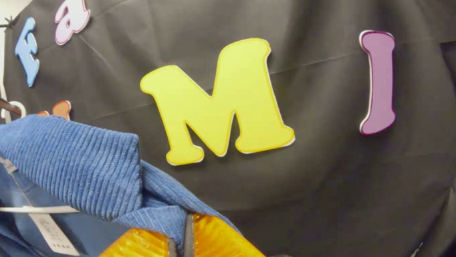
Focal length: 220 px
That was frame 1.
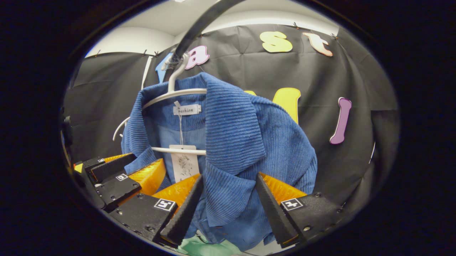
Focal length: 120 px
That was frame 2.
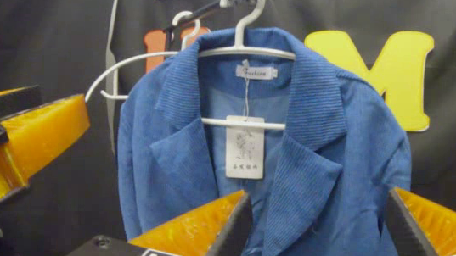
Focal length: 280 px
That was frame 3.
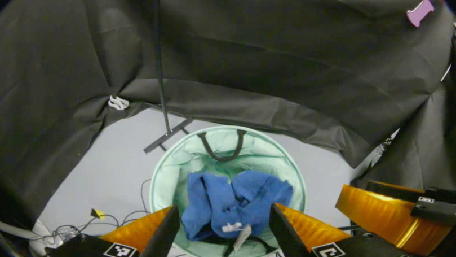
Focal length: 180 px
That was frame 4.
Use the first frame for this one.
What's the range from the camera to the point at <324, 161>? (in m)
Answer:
0.529 m
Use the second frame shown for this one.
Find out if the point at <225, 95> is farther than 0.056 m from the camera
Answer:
yes
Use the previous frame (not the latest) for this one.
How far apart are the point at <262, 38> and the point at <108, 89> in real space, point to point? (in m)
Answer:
0.939 m
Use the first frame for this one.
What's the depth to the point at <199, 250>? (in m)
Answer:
0.084 m
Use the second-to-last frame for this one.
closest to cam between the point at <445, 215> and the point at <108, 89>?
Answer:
the point at <445, 215>
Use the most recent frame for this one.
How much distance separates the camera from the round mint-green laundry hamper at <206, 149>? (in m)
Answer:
0.445 m
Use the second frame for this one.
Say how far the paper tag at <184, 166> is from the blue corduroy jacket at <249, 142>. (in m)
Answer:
0.132 m
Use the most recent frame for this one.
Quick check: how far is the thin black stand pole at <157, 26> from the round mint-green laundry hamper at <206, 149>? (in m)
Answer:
0.401 m
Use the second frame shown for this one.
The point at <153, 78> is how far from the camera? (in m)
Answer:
0.781 m
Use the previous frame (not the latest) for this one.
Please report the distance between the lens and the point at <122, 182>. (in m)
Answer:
0.456 m
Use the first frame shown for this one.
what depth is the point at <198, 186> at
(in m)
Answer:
0.588 m
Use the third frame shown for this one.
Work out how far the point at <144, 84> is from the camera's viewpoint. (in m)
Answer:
0.389 m
